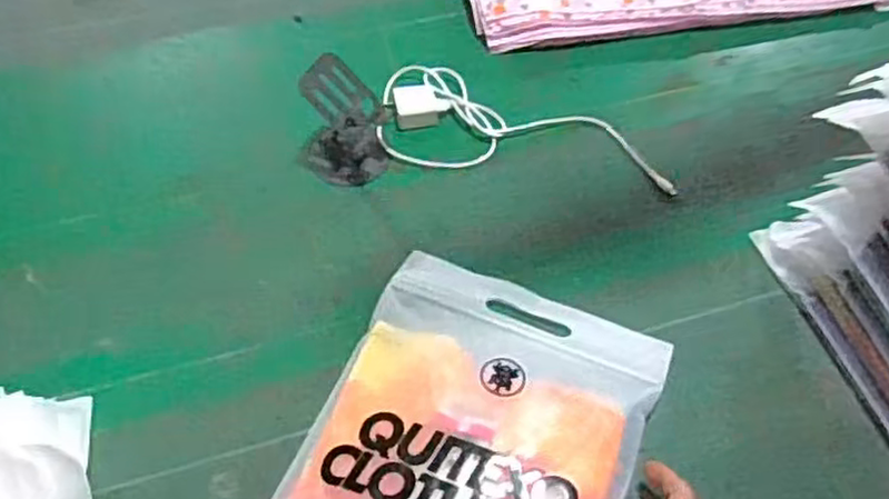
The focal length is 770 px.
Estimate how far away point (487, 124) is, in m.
0.776
